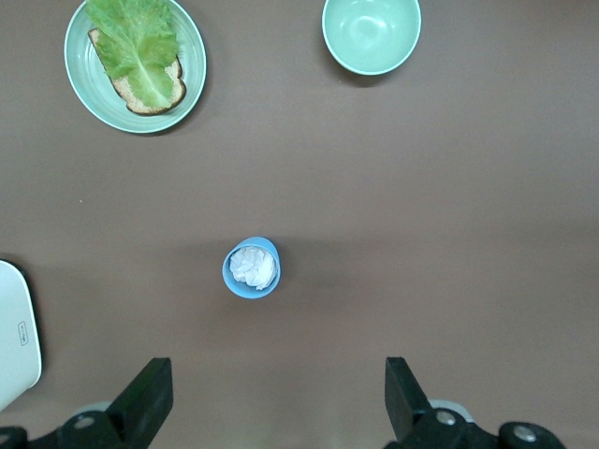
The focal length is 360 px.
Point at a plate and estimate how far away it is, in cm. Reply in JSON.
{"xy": [90, 83], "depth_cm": 53.2}
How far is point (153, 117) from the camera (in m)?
0.548
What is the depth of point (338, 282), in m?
0.612
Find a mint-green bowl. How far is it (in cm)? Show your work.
Position in the image: (371, 35)
Edges: (324, 37), (417, 37)
Apparent size = 417 − 324 = 93 px
Actual size ≈ 13.0 cm
Distance = focal length × actual size ÷ apparent size = 360 × 13.0 ÷ 93 = 50.3 cm
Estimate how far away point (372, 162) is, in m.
0.576
